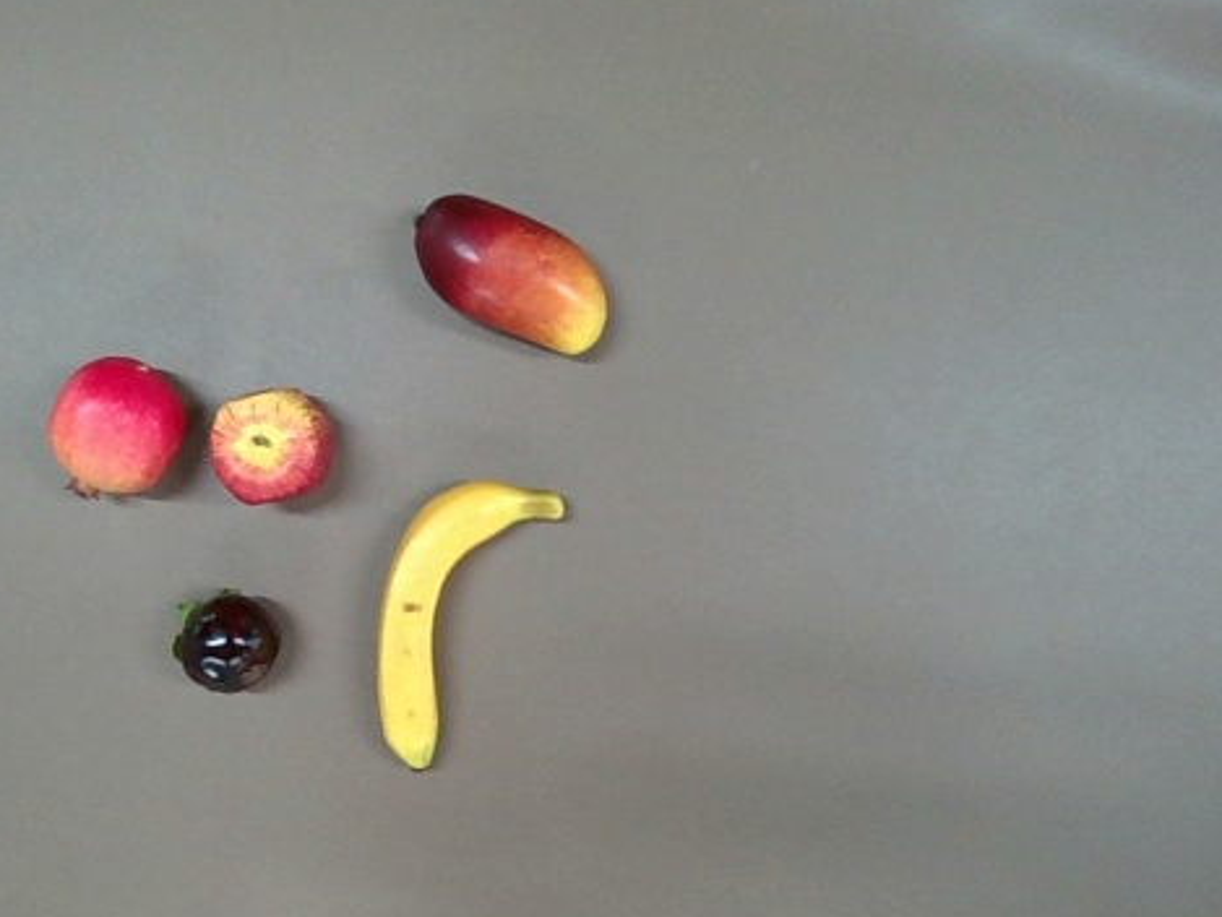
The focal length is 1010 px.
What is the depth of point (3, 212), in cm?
61.5
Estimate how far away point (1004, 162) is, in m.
0.594
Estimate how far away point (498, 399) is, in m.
0.622
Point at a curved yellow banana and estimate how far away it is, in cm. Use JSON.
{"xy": [478, 511], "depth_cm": 60.1}
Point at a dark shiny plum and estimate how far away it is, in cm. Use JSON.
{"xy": [227, 644], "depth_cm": 59.9}
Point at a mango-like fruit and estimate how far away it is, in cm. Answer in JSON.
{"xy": [493, 264], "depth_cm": 55.8}
